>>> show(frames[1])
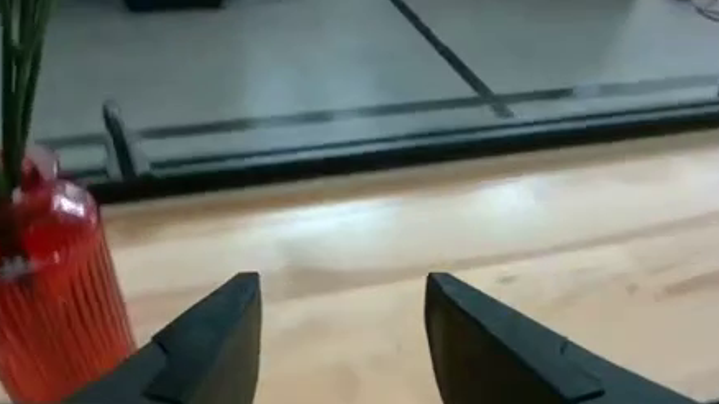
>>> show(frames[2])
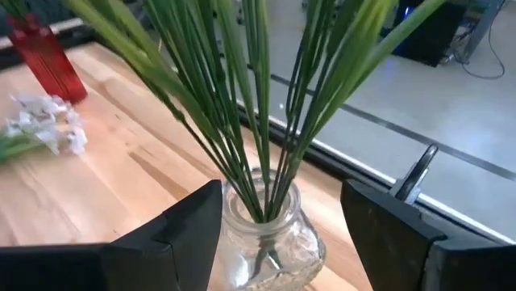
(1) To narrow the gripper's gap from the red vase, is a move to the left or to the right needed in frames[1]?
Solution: left
